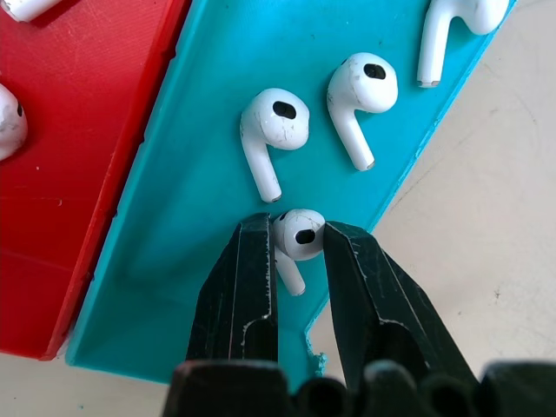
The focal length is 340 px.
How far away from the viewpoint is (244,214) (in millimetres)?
107

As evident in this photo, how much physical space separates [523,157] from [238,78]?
10.8 cm

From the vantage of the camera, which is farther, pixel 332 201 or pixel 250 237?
pixel 332 201

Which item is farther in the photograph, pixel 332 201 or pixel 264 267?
pixel 332 201

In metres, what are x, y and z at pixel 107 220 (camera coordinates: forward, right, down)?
(0.082, -0.040, 0.003)

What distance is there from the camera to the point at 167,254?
10.7cm

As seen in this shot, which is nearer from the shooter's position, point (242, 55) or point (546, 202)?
point (242, 55)

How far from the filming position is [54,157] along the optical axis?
9.7 cm

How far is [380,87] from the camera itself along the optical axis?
0.288 feet

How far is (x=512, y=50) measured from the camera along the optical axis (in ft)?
0.349

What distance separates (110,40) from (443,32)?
0.089m

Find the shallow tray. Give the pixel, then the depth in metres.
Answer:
(201, 174), 0.100 metres

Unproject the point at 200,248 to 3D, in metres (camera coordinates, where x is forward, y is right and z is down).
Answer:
(0.108, -0.023, 0.013)

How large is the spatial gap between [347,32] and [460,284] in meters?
0.109

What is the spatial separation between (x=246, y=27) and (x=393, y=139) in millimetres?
55

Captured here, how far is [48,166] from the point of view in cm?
9.8

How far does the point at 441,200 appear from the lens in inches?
4.88

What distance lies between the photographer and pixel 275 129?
8.7 centimetres
